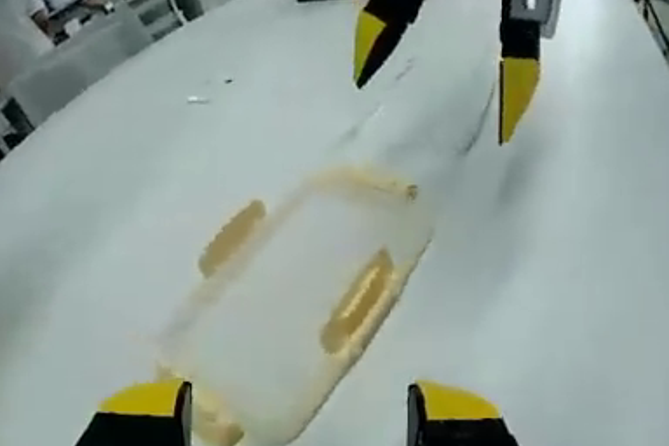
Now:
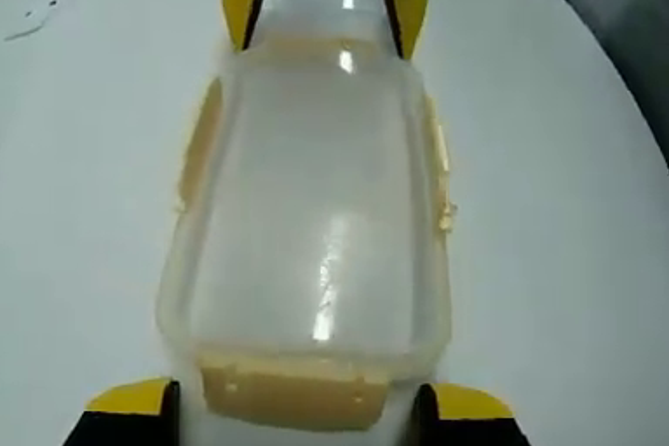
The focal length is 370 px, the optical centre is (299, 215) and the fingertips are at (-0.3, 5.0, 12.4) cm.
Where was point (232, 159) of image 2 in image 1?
[261, 256]
